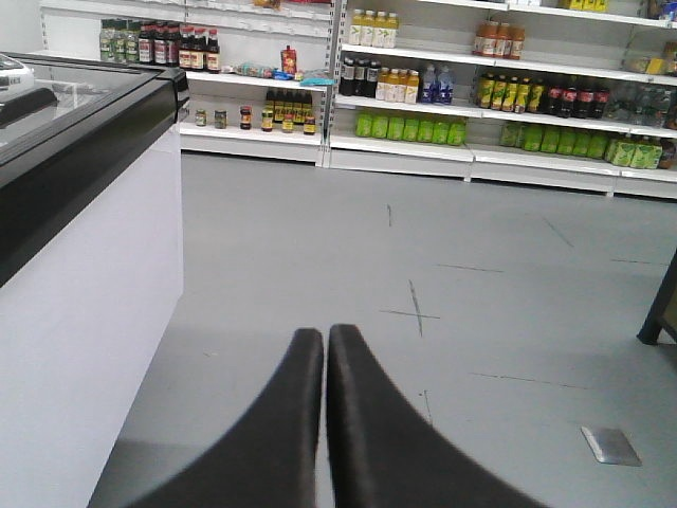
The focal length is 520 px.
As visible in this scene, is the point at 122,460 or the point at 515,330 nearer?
the point at 122,460

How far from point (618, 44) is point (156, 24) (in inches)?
112.60

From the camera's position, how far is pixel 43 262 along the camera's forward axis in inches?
21.47

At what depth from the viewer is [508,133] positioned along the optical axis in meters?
3.47

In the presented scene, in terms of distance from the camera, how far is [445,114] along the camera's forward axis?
3314mm

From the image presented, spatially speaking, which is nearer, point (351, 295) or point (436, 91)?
point (351, 295)

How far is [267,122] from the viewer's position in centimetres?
323.5

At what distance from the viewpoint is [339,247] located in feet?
7.41

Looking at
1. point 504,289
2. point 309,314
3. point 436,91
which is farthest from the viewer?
point 436,91

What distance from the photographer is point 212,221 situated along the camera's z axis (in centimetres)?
235.7

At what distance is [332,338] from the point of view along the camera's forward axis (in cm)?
13.7

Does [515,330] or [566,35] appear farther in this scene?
[566,35]

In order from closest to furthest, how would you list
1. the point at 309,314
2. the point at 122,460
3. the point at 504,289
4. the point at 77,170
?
the point at 77,170
the point at 122,460
the point at 309,314
the point at 504,289

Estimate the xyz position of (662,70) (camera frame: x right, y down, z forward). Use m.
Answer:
(2.030, -0.972, 3.167)

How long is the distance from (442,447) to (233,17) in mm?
3517

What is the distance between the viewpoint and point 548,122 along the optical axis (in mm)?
3190

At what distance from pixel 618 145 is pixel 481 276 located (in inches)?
69.83

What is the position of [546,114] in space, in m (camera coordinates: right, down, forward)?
(1.369, -0.724, 3.262)

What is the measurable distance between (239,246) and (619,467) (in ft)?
4.88

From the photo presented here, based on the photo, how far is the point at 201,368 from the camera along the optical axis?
4.836 feet

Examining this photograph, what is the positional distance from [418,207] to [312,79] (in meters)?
1.02

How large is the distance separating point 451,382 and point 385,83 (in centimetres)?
206.4

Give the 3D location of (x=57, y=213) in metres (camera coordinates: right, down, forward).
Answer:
(-0.271, -0.019, 0.533)
